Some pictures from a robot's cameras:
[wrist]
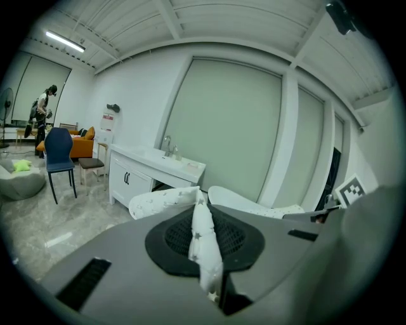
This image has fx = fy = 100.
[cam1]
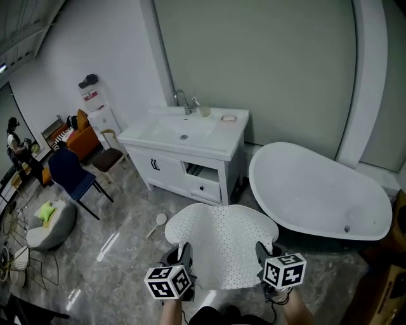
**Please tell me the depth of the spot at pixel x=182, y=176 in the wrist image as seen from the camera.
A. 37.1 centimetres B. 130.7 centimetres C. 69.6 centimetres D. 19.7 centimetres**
C

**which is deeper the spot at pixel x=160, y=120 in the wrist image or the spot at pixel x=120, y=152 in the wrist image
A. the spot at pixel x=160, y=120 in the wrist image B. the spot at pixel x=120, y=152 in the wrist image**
A

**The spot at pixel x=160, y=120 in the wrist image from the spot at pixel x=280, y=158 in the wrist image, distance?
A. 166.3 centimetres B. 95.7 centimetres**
A

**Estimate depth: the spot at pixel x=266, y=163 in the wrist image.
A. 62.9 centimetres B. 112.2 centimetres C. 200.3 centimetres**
B

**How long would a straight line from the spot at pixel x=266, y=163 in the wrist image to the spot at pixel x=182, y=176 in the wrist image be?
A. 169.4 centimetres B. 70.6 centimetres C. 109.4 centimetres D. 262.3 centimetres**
C

